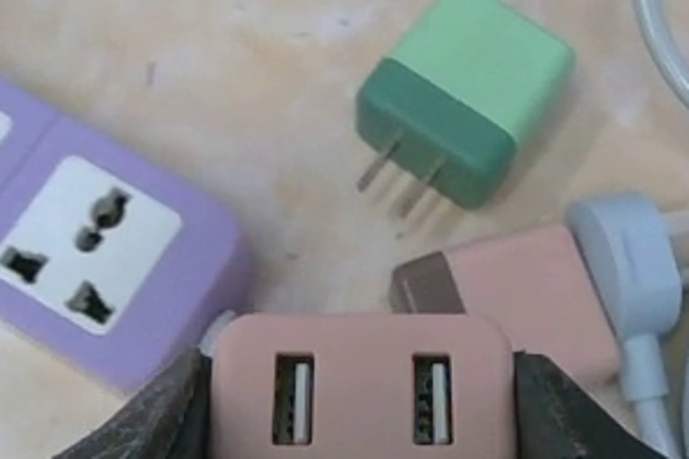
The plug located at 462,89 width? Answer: 41 millimetres.
